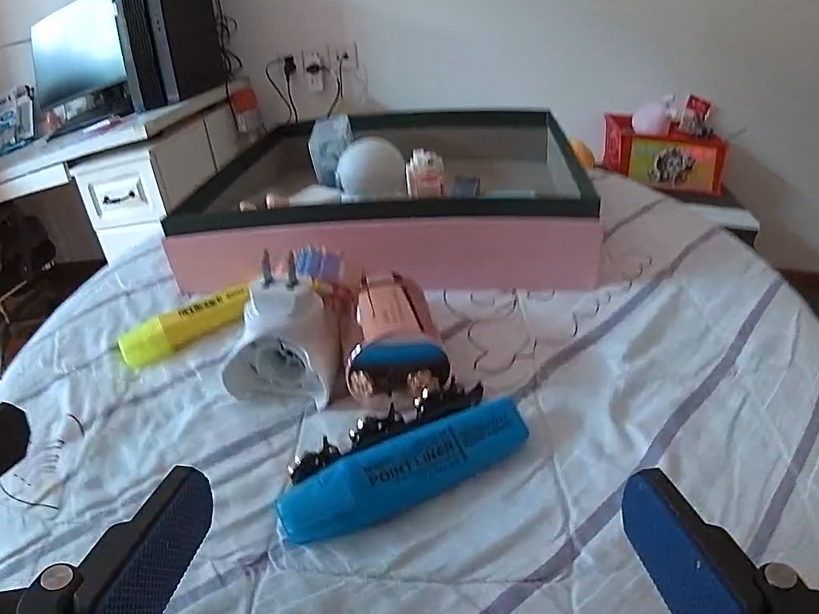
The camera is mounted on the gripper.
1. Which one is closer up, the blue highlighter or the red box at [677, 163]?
the blue highlighter
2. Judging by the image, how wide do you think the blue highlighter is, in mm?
about 27 millimeters
